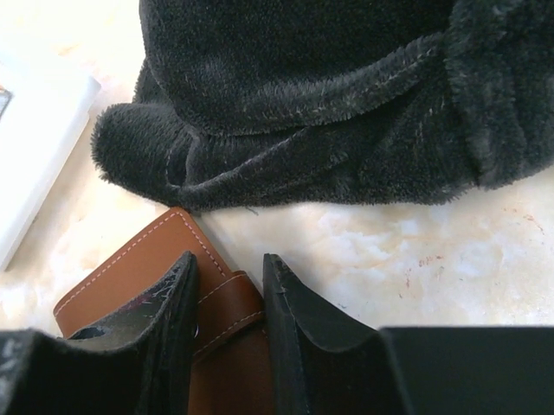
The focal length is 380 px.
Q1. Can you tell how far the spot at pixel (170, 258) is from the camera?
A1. roughly 14.5 cm

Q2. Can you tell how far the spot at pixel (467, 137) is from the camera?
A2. roughly 8.7 cm

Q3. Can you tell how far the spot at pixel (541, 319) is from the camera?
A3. roughly 11.6 cm

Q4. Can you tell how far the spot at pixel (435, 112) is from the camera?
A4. roughly 8.7 cm

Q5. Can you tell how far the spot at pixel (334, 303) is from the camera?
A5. roughly 13.1 cm

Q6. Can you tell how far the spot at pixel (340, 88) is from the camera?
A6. roughly 9.6 cm

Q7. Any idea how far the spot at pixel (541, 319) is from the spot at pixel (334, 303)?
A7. roughly 6.0 cm

